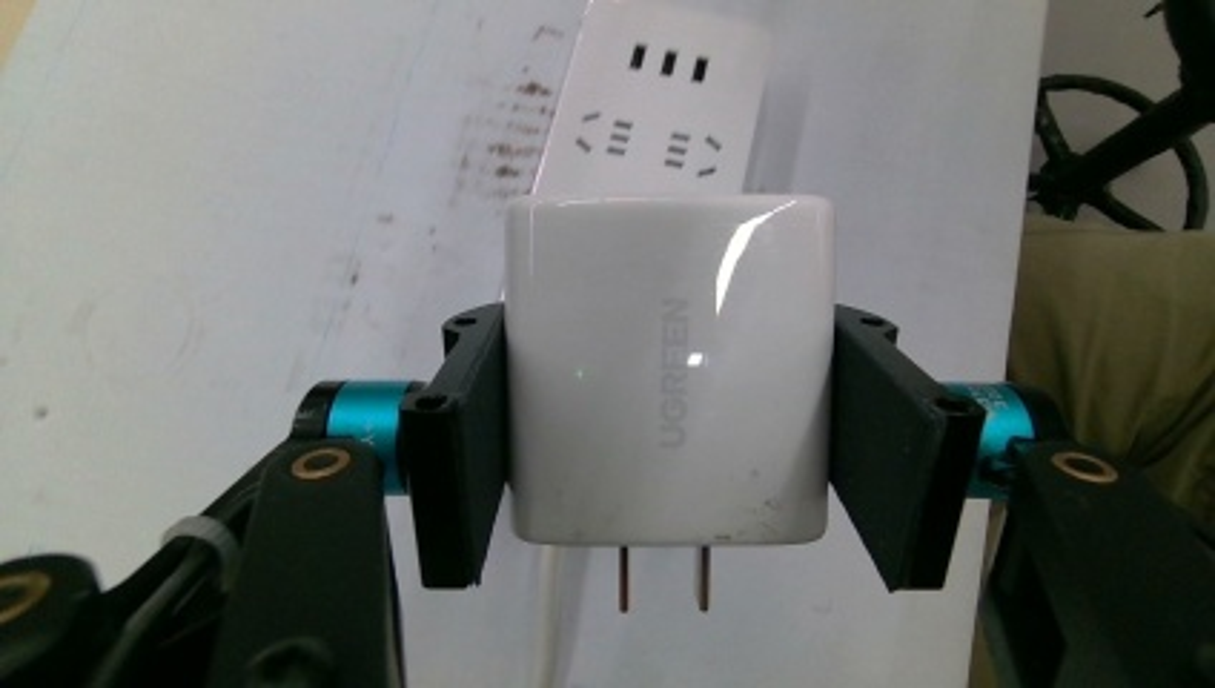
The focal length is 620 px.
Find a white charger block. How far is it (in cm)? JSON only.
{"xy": [671, 290], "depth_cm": 8.0}
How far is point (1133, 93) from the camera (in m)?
0.900
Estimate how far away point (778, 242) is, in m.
0.081
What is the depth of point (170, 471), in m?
0.268
